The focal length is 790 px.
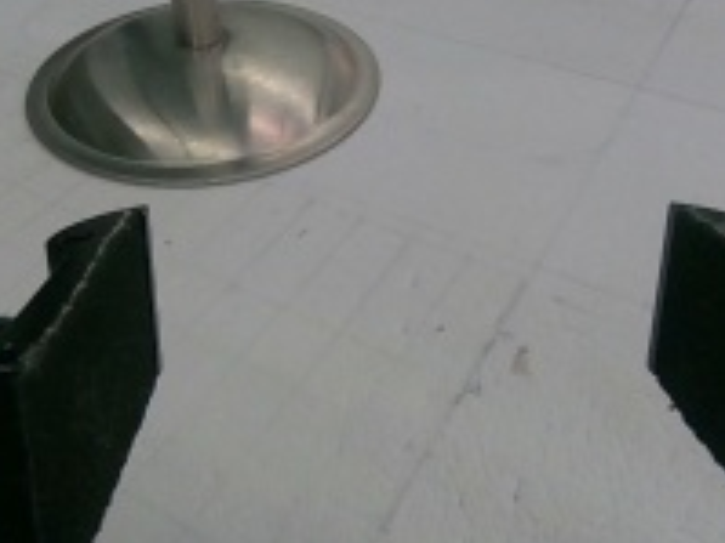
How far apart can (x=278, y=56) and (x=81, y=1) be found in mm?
128

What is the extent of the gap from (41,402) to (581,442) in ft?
0.541

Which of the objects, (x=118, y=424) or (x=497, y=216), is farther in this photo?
(x=497, y=216)

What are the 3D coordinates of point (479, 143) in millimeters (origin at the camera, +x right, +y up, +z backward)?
(44, 49, -302)

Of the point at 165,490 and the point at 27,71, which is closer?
the point at 165,490

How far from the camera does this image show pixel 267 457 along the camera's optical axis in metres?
0.202

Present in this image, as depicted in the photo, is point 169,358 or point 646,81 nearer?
point 169,358

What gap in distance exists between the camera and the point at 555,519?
193mm

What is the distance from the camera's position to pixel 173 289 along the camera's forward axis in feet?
0.798

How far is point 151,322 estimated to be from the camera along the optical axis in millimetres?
104

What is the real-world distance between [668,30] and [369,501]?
0.279m

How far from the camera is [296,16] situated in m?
0.364

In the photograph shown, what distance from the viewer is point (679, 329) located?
4.20 inches

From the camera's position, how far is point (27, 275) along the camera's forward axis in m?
0.247

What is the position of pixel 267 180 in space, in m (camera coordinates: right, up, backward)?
(-0.034, 0.033, -0.283)

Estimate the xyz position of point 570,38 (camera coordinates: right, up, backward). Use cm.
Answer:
(9.5, 10.7, -36.2)

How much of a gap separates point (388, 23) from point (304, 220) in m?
0.147

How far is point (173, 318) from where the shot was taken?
0.235m

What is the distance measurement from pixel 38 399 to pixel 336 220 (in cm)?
20.2

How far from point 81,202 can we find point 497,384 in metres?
0.155

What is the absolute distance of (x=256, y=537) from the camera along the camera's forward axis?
7.37 inches

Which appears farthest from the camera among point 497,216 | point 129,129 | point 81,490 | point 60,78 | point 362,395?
point 60,78

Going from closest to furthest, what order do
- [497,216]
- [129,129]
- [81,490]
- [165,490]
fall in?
1. [81,490]
2. [165,490]
3. [497,216]
4. [129,129]
